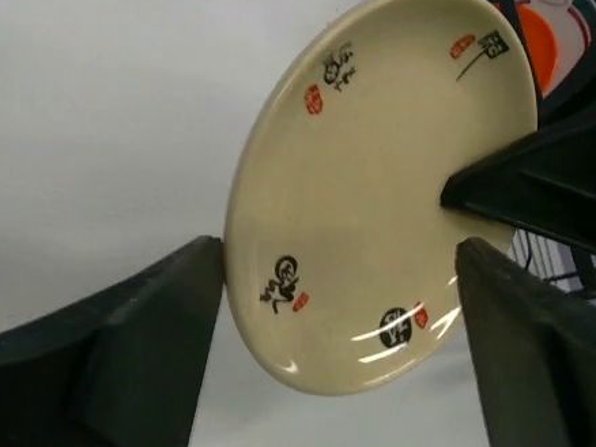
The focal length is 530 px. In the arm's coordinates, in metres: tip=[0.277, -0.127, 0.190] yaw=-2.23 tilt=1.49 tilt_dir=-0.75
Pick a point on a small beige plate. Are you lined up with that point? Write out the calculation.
Small beige plate: at (358, 192)
Where the gripper would land if lowered vertically: (281, 268)
Offset right in the picture ~ 0.024 m
Offset up in the picture ~ 0.034 m
Picture right, in the arm's axes = (cos(yaw), sin(yaw)) = (cos(-2.23), sin(-2.23)) = (-0.612, -0.790)
Picture up, in the arm's axes = (-sin(yaw), cos(yaw)) = (0.790, -0.612)
Move = offset right * picture right + offset up * picture up = 0.024 * (-0.612, -0.790) + 0.034 * (0.790, -0.612) = (0.012, -0.040) m
Target = tip + move = (0.277, -0.127) + (0.012, -0.040) = (0.289, -0.167) m
Distance to move = sqrt(0.012**2 + (-0.040)**2) = 0.042 m
Lined up (within 0.02 m)? 0.042 >= 0.02, so no
